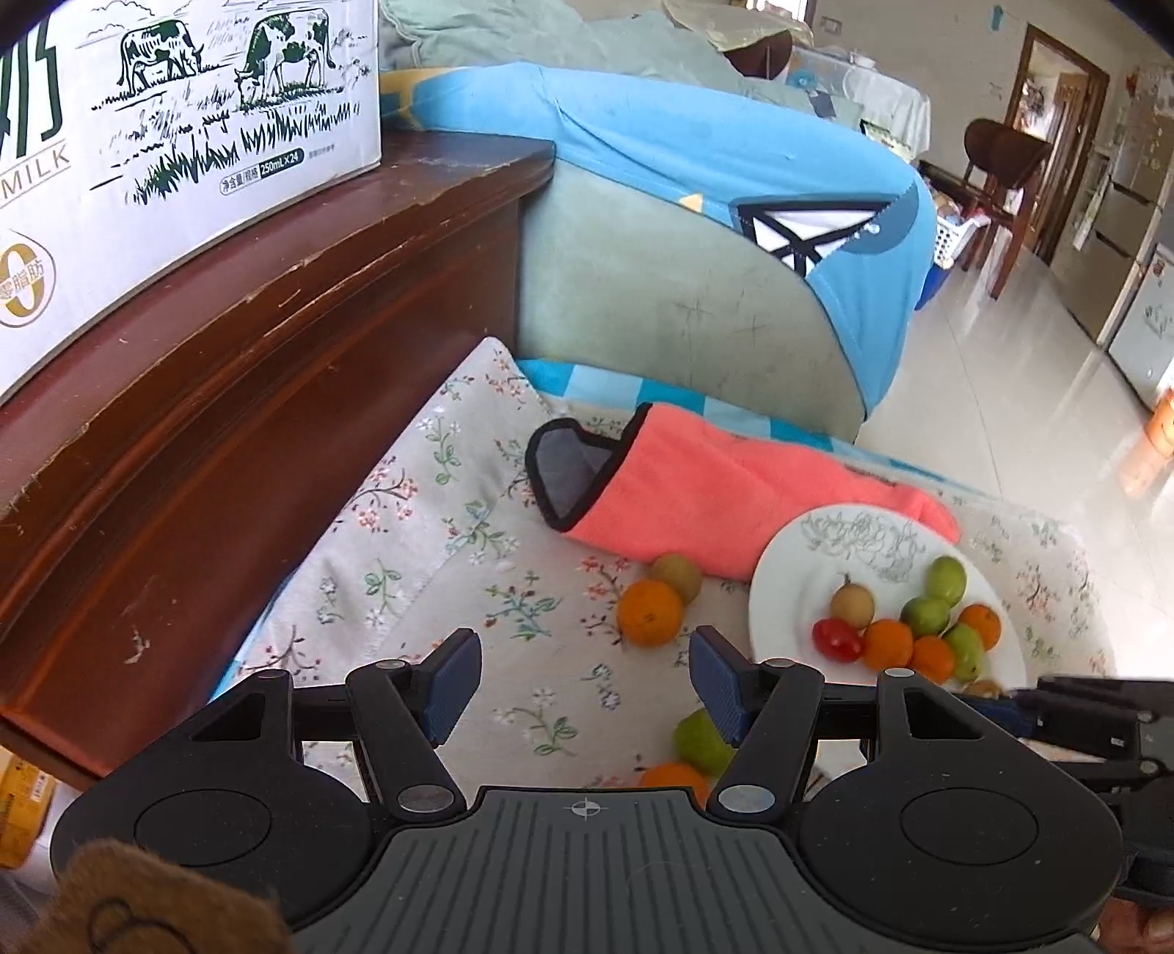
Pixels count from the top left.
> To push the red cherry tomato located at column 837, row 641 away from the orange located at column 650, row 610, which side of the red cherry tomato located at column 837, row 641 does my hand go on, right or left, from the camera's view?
left
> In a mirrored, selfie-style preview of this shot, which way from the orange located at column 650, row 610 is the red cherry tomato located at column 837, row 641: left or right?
left
